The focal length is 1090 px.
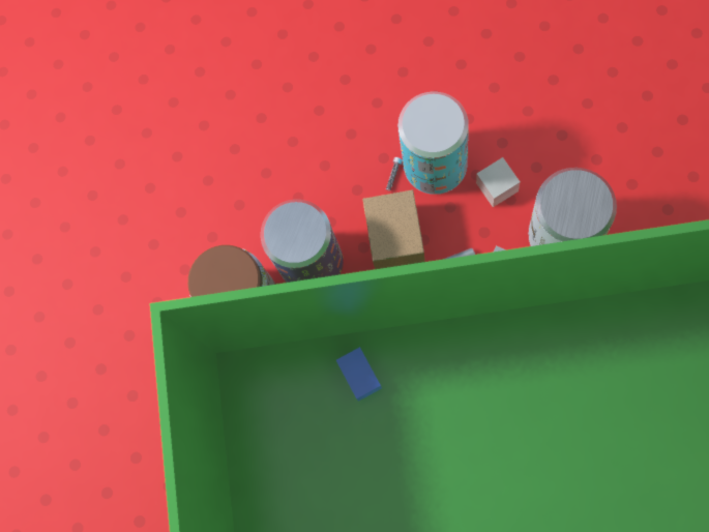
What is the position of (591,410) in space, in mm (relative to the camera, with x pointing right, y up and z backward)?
(231, -141, -1059)

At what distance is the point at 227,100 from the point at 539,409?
18.25 inches

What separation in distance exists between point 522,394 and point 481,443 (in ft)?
0.204

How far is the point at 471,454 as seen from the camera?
105.9cm

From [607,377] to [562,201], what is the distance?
189mm

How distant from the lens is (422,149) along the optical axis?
3.321ft

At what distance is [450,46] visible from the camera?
1166mm

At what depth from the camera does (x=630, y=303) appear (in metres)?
1.080

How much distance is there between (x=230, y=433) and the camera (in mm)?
1085

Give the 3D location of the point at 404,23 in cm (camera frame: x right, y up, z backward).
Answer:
(5.4, 26.2, -117.7)

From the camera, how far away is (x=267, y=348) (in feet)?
3.617

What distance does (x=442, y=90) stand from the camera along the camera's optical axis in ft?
3.788

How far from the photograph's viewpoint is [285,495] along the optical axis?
3.498ft

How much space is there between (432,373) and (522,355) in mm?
91

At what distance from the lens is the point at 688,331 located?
3.504 feet

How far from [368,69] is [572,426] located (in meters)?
0.431

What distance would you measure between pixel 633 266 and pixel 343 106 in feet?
1.202

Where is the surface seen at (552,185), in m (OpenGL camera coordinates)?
(0.183, 0.074, -1.005)
